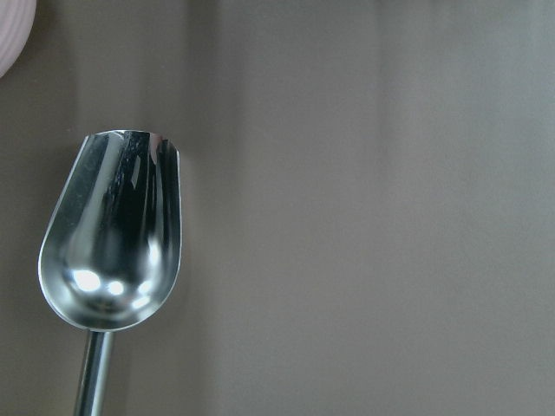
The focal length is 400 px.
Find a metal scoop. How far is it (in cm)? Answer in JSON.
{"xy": [110, 250], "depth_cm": 28.9}
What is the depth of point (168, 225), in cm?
29.9
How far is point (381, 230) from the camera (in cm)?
32.9
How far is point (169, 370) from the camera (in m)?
0.330
